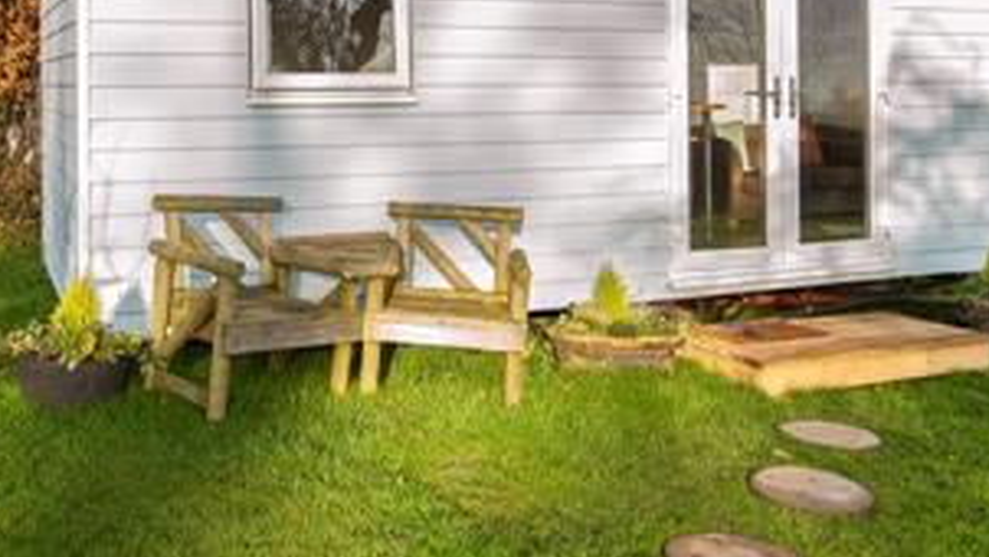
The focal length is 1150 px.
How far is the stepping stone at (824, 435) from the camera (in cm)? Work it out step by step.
Opposite edges: (779, 427), (882, 442)
Actual size: about 38.6 cm
Size in pixels = sqrt((882 - 779)^2 + (442 - 427)^2) = 104 px
Depth = focal length * actual size / size in pixels = 1150 * 38.6 / 104 = 426.8 cm
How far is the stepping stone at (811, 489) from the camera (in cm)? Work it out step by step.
Opposite edges: (748, 477), (874, 502)
Actual size: about 40.8 cm
Size in pixels = sqrt((874 - 748)^2 + (502 - 477)^2) = 128 px
Depth = focal length * actual size / size in pixels = 1150 * 40.8 / 128 = 366.6 cm
